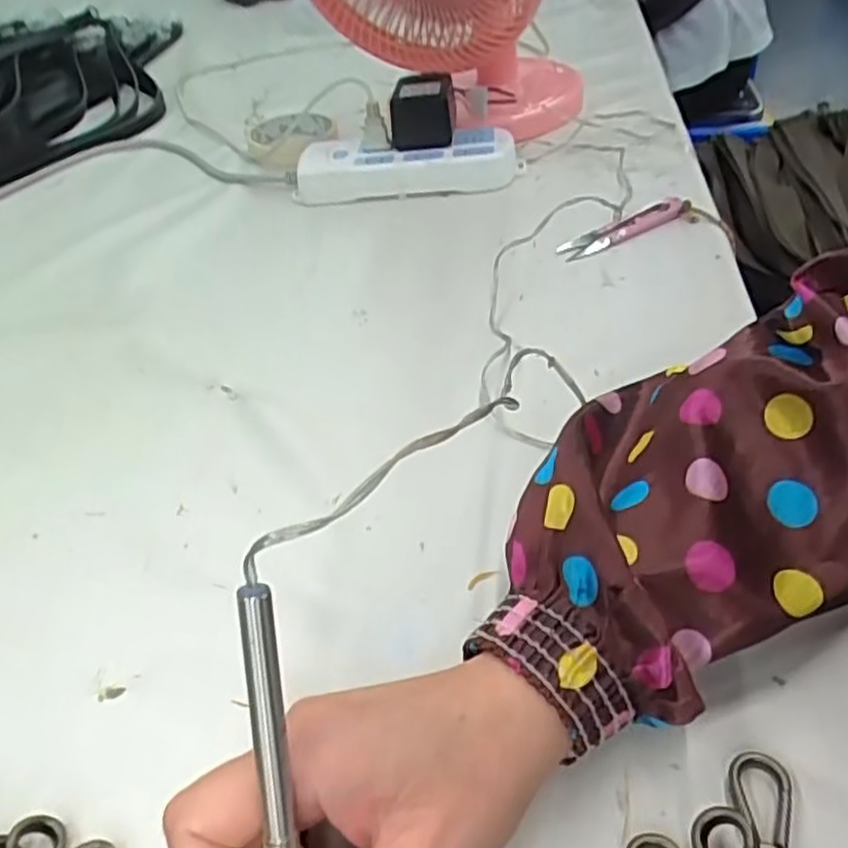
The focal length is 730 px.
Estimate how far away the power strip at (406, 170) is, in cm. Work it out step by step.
Edge pixels: (296, 175), (518, 157)
True span ≈ 19.3 cm
Span in pixels = √((518 - 296)² + (175 - 157)²) = 223 px
Distance = focal length · true span / span in pixels = 730 · 19.3 / 223 = 63.2 cm
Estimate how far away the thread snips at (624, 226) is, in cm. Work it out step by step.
Edge pixels: (564, 254), (688, 200)
True span ≈ 9.7 cm
Span in pixels = √((688 - 564)² + (254 - 200)²) = 135 px
Distance = focal length · true span / span in pixels = 730 · 9.7 / 135 = 52.5 cm
